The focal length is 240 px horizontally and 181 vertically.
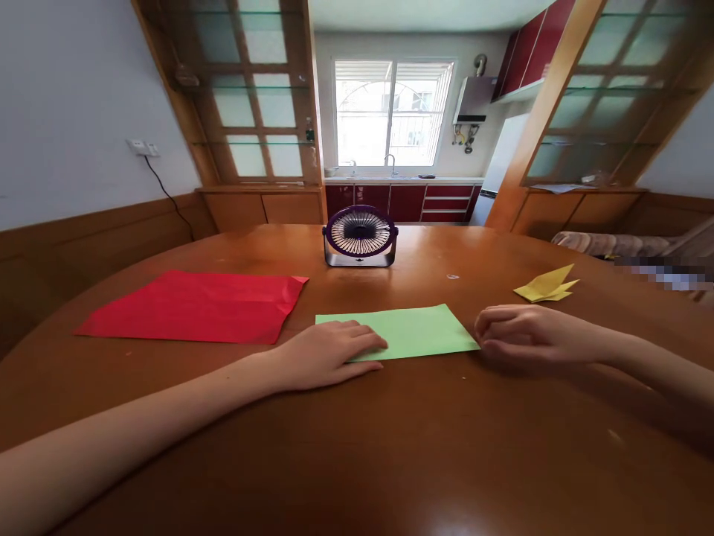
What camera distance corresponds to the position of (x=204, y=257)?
0.608 metres

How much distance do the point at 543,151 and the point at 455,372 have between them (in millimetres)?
2201

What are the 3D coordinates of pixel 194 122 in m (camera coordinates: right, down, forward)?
(-1.080, -1.284, 1.579)

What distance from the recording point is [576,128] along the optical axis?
1623mm

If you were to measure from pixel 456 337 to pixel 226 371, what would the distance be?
0.899 ft

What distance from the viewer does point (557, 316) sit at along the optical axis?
0.251 metres

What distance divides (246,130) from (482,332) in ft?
7.043

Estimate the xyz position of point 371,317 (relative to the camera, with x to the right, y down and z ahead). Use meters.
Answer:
(0.022, 0.099, 0.353)

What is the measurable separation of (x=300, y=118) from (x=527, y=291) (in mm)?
1920

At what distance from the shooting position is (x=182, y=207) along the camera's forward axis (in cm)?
152.0

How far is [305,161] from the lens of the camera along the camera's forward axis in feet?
5.786

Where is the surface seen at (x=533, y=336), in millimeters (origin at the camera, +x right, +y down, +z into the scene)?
(182, 94, 245)

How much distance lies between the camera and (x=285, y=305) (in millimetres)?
399

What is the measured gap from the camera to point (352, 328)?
0.275m

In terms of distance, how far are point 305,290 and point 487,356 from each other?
1.021ft

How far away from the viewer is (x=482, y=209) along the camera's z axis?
8.548ft

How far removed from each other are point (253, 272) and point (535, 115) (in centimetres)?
224.3

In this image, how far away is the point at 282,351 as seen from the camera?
241mm
